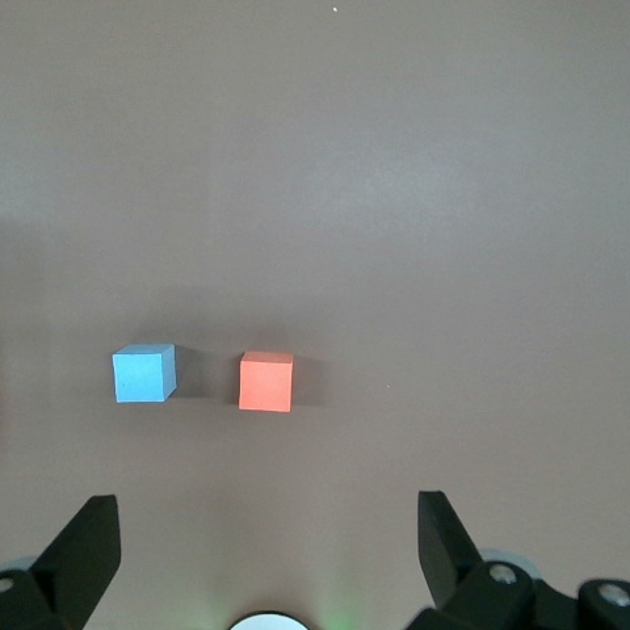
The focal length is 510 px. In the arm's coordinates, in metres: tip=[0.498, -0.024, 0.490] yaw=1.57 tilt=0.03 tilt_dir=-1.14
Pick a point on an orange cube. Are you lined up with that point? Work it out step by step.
Orange cube: at (265, 370)
Where the gripper would land: (302, 313)
Offset right in the picture: about -0.043 m
Offset up in the picture: about -0.060 m
Picture right, in the arm's axes = (cos(yaw), sin(yaw)) = (cos(1.57), sin(1.57)) = (0.001, 1.000)
Picture up, in the arm's axes = (-sin(yaw), cos(yaw)) = (-1.000, 0.001)
Move = offset right * picture right + offset up * picture up = -0.043 * (0.001, 1.000) + (-0.060) * (-1.000, 0.001) = (0.060, -0.043) m
Goal = tip + move = (0.498, -0.024) + (0.060, -0.043) = (0.558, -0.067) m
Length of the move = sqrt(0.060^2 + (-0.043)^2) = 0.074 m
Lined up (within 0.02 m)? 0.074 >= 0.02, so no
